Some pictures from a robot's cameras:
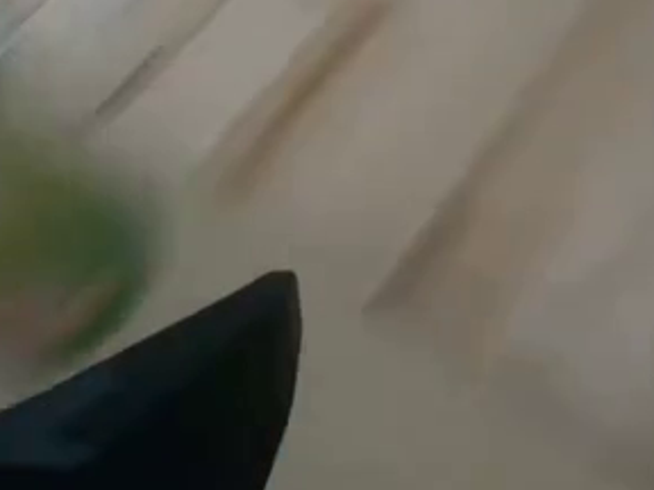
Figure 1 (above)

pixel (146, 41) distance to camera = 0.324 m
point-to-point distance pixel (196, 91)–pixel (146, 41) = 0.034 m
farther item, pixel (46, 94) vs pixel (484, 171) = Pixel (46, 94)
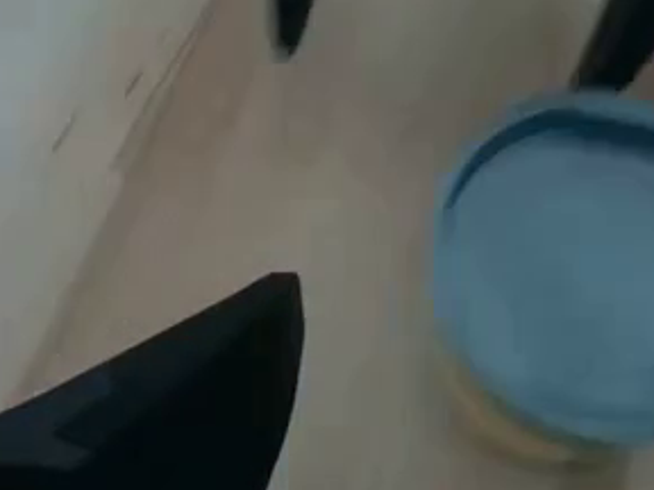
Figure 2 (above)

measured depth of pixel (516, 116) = 0.135 m
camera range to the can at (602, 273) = 0.126 m
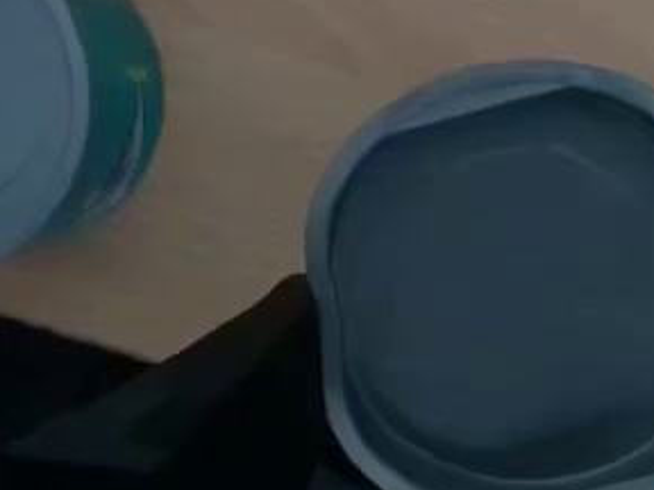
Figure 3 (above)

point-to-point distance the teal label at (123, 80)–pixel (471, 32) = 0.065 m
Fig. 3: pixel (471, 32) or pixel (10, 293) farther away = Pixel (10, 293)
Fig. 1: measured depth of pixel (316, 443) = 0.220 m
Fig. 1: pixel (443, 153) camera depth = 0.283 m
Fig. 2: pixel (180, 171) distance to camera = 0.194 m
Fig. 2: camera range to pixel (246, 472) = 0.091 m
